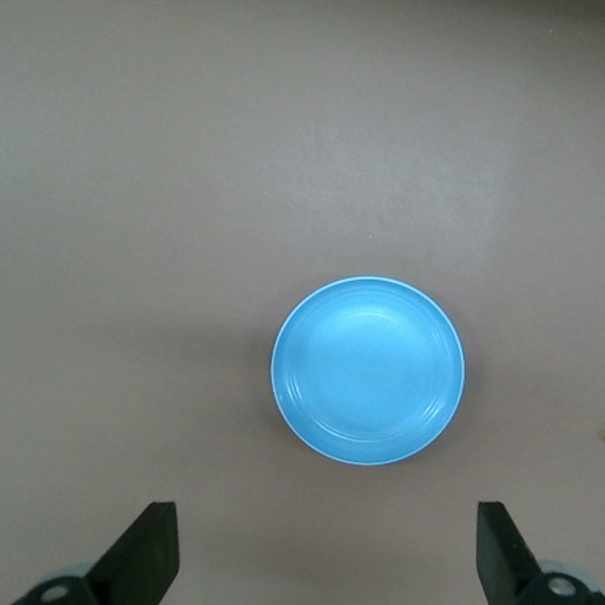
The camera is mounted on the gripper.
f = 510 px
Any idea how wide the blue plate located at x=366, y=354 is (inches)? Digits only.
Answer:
7.7
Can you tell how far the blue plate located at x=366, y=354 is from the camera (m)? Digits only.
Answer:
0.539
